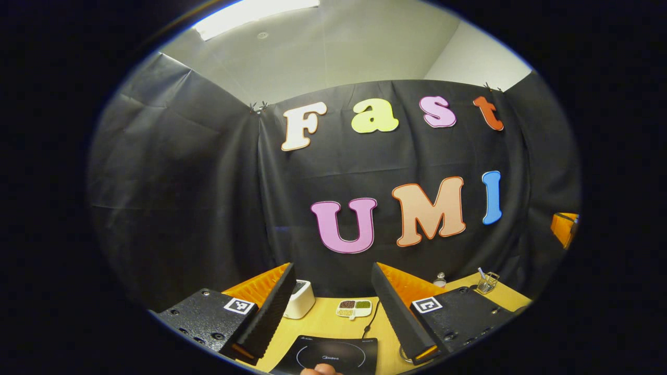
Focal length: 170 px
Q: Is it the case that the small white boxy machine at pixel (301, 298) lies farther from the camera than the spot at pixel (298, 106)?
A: no
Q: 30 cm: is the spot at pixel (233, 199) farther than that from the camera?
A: yes
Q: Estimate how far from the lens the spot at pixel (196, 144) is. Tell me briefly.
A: Around 47.3 cm.
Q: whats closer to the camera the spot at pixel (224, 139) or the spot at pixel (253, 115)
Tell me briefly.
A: The spot at pixel (224, 139), by the look of it.
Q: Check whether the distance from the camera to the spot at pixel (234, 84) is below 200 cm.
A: yes
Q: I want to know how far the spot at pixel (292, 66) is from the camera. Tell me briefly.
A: 103.7 cm.
